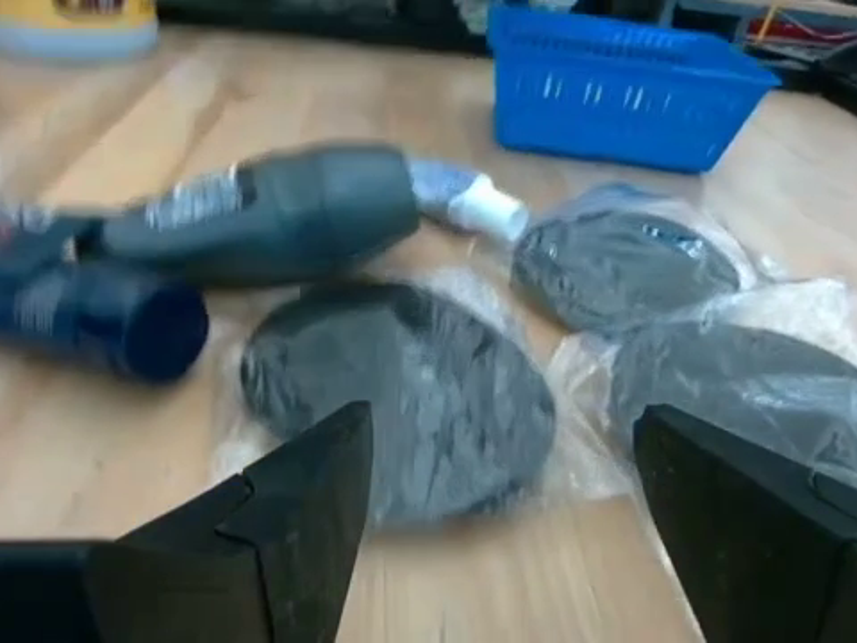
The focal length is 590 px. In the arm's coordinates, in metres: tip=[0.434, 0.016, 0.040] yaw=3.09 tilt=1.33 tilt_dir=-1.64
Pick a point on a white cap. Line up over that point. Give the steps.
White cap: at (484, 211)
Spot straight below the gripper: (475, 555)
Offset right in the image ~ 0.006 m
Offset up in the image ~ 0.141 m
Image right, in the arm's axes = (cos(yaw), sin(yaw)) = (cos(3.09), sin(3.09)) = (-0.999, 0.052)
Image up, in the arm's axes = (-sin(yaw), cos(yaw)) = (-0.052, -0.999)
Move = offset right * image right + offset up * image up = 0.006 * (-0.999, 0.052) + 0.141 * (-0.052, -0.999) = (-0.013, -0.141) m
Target = tip + move = (0.434, 0.016) + (-0.013, -0.141) = (0.421, -0.125) m
Distance to move = sqrt((-0.013)**2 + (-0.141)**2) = 0.142 m
Lined up before the move (within 0.02 m)? 0.142 >= 0.02, so no
